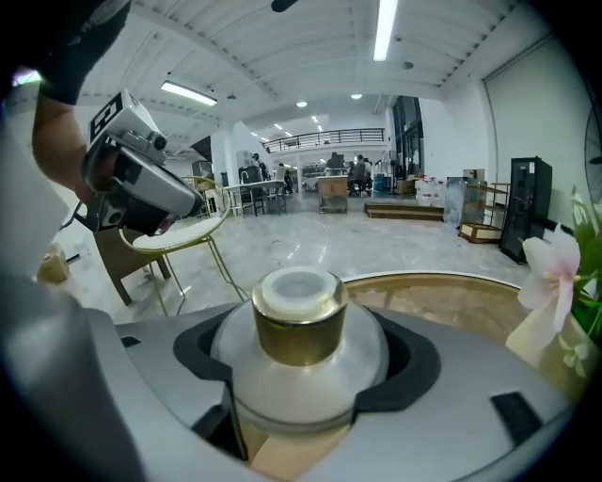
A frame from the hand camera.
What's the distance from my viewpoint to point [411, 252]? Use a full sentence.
From where the picture was taken, point [411, 252] is about 1149 millimeters away.
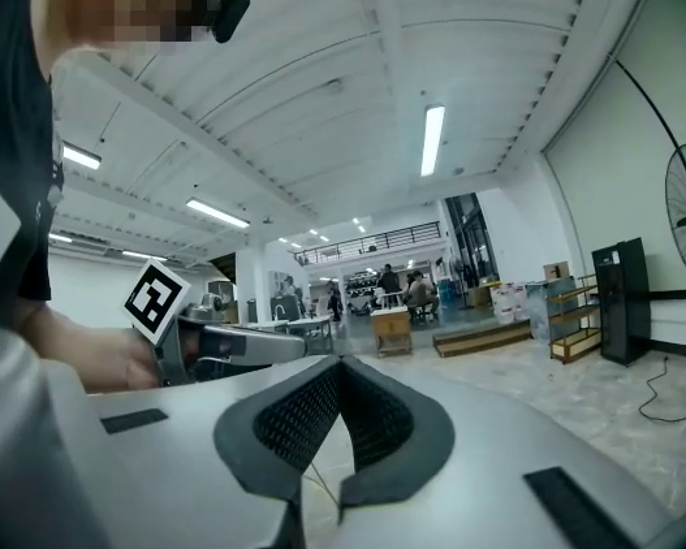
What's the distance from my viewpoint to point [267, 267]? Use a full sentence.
From where the picture was taken, point [267, 267] is about 4724 millimeters away.
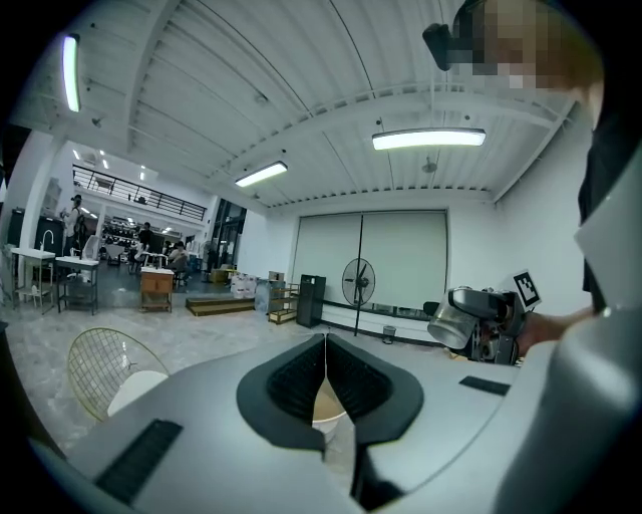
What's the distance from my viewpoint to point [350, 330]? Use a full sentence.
From where the picture was taken, point [350, 330] is about 2953 millimeters away.
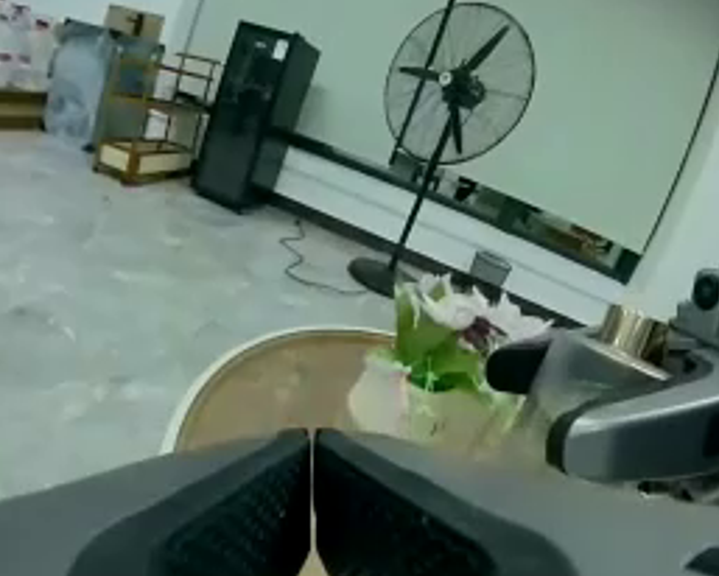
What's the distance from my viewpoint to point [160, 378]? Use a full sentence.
From where the picture was taken, point [160, 378] is about 1038 millimeters away.
